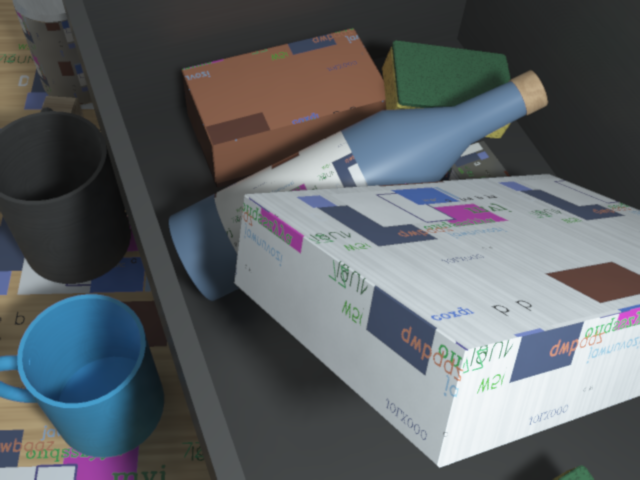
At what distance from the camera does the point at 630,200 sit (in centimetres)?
61.9

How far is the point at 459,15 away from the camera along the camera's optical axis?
0.786 metres

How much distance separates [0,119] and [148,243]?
41.8 centimetres

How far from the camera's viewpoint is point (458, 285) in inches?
14.37

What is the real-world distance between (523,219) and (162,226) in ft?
1.061

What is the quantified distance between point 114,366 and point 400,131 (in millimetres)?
284

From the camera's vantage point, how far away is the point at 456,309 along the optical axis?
0.339 m

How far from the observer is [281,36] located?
28.17 inches

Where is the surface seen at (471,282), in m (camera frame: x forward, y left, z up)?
(0.371, -0.075, -0.021)

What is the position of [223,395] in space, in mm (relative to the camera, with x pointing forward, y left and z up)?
(574, 74, -119)

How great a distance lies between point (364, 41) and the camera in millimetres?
763

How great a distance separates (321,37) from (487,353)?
46.5cm

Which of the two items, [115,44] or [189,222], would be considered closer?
[189,222]

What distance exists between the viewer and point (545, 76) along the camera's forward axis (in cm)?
68.1

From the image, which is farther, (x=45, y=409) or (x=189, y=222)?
(x=189, y=222)

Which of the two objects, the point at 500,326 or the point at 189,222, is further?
the point at 189,222

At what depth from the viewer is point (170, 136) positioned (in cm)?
71.9
